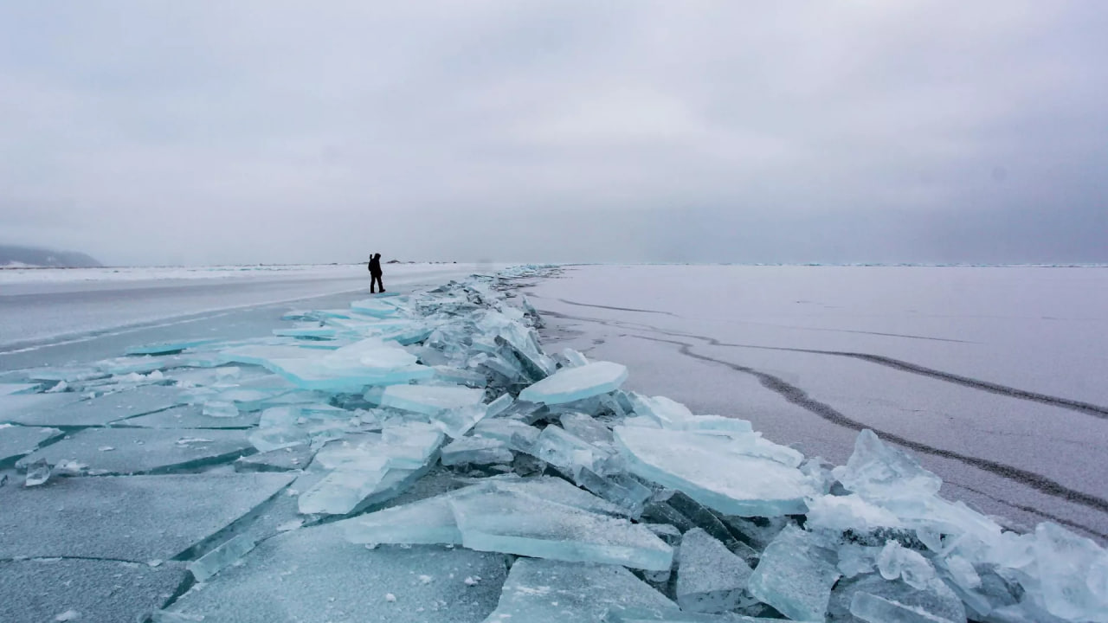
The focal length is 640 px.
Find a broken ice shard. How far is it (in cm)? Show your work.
Location: (554, 531)
Endpoints: (454, 511), (672, 553)
Size in pixels = sqrt((672 - 454)^2 + (553 - 511)^2) = 222 px
Physical size: about 88.0 cm
Depth = focal length * physical size / size in pixels = 640 * 88.0 / 222 = 253.7 cm
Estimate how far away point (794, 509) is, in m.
2.81
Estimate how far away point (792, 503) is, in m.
2.82
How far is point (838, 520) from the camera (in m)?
2.66
